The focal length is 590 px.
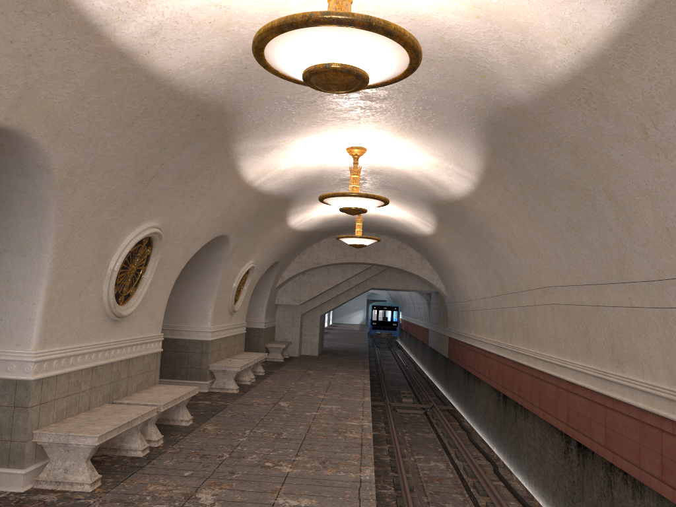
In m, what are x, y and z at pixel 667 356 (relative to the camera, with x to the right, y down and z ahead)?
(2.82, 0.88, 5.01)

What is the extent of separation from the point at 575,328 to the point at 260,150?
452 cm

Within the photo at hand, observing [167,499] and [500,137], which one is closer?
[167,499]

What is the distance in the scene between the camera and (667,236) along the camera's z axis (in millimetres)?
4583

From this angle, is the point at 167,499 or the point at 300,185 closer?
the point at 167,499

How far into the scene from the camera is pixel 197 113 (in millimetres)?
5634

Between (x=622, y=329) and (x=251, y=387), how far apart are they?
25.9ft

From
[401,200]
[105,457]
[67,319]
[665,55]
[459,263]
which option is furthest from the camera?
[459,263]

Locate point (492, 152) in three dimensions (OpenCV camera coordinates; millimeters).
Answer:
(1731, -1130, 6574)

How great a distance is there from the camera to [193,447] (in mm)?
6971

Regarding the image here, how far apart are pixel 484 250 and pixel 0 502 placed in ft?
26.4

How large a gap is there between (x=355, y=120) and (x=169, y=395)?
423cm

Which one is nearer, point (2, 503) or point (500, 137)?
point (2, 503)

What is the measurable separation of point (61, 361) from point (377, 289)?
16483 millimetres

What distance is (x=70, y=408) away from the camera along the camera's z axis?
5.96 metres

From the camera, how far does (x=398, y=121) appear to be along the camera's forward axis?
689 cm

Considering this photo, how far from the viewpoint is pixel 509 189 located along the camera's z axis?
23.5 ft

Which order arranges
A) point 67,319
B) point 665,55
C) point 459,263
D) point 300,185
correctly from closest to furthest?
point 665,55 < point 67,319 < point 300,185 < point 459,263

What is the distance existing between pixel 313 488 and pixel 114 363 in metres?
2.91

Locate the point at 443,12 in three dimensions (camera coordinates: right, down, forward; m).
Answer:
(0.77, -1.75, 4.25)

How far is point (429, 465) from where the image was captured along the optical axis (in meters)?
11.0

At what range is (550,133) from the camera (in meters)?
5.20

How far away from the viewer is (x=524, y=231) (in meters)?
7.81
